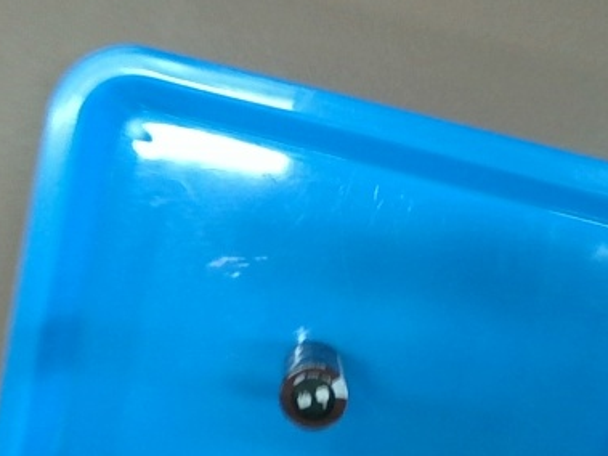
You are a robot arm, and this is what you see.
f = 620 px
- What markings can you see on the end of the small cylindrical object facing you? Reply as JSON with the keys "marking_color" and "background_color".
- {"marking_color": "white", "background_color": "black"}
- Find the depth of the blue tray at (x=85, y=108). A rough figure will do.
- approx. 27 cm
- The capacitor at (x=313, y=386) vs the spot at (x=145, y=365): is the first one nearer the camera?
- yes
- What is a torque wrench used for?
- It is used to tighten a bolt or nut to a specific torque.
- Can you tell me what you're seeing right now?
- I see the corner of a shiny blue tray on a grey-brown surface, with a small dark cylindrical object in the tray.
